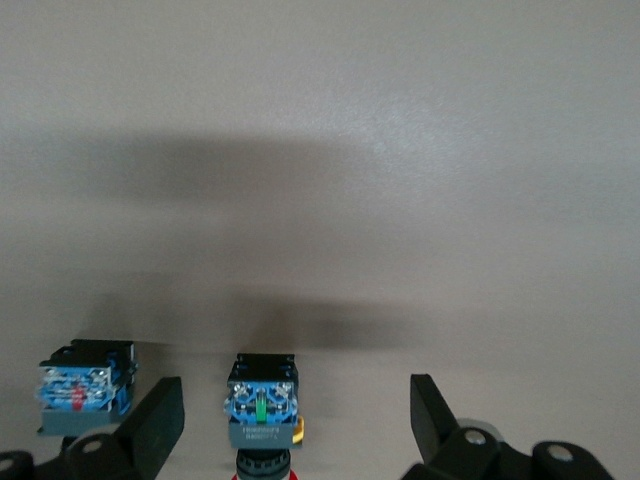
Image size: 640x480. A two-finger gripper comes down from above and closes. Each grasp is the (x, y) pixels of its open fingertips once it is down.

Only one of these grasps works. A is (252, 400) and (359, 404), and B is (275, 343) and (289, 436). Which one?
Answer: B

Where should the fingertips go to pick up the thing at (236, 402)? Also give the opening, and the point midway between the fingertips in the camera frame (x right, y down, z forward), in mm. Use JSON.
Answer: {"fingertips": [[212, 390], [321, 392]], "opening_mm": 60, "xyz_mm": [-31, 83, 214]}

